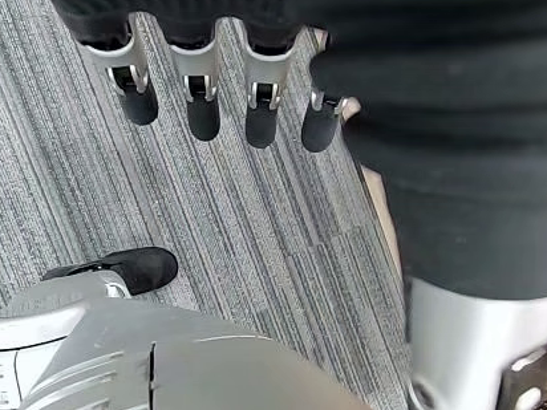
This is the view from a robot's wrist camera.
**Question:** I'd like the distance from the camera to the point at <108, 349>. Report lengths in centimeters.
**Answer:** about 12.9 centimeters

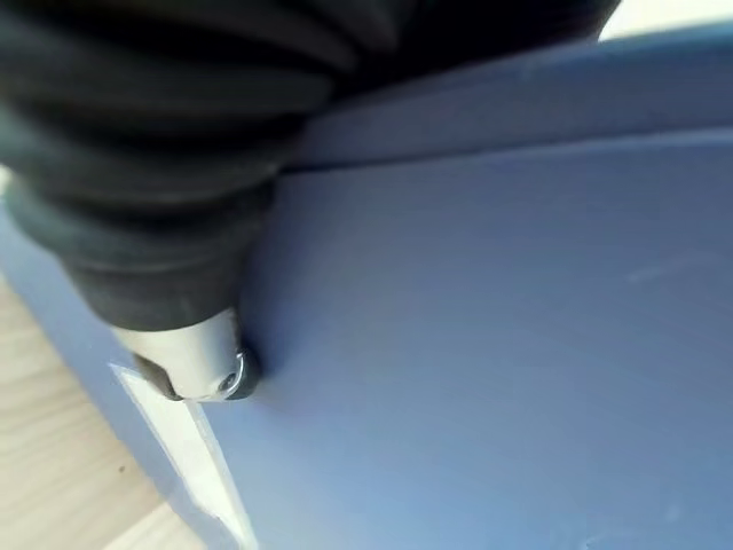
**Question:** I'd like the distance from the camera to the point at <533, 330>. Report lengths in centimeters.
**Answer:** about 6.8 centimeters

